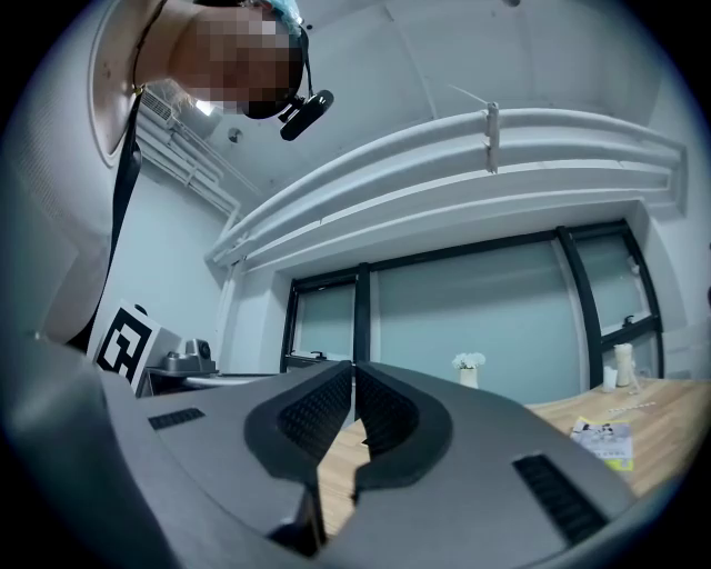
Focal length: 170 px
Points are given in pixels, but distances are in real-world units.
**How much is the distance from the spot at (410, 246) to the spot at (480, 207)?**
Around 535 millimeters.

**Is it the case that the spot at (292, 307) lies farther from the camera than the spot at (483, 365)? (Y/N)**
Y.

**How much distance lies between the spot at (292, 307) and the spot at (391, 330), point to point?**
Around 1042 millimeters.

